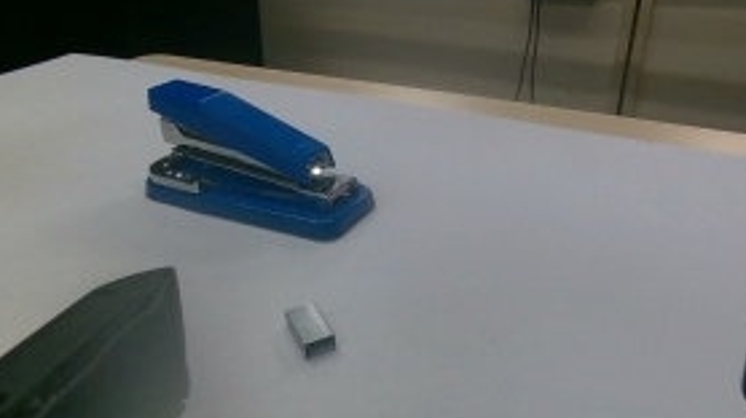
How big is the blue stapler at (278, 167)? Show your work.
Actual size ≈ 12.3 cm
Edge pixels: (167, 140), (367, 190)
Size in pixels = √((367 - 167)² + (190 - 140)²) = 206 px
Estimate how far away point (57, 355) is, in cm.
6.4
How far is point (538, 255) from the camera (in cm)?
28.2
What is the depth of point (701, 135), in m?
0.462
